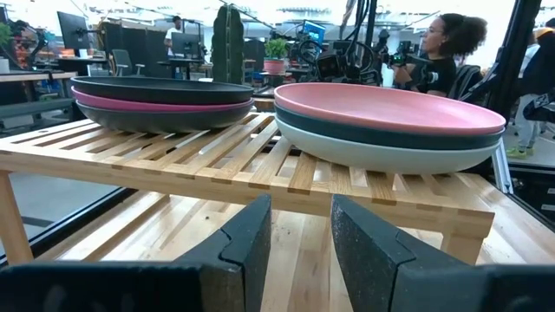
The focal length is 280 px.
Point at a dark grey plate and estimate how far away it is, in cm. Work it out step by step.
Pixel: (132, 121)
Opposite edges: (87, 117), (239, 120)
Span in the image = sqrt((239 - 87)**2 + (120 - 117)**2) = 152 px
True span ~ 13.1 cm
Distance = focal length * true span / span in the image = 280 * 13.1 / 152 = 24.1 cm
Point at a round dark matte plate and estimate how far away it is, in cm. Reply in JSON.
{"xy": [147, 90], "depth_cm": 22.0}
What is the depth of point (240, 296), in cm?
5.3
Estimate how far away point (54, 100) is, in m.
3.292
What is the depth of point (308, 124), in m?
0.201
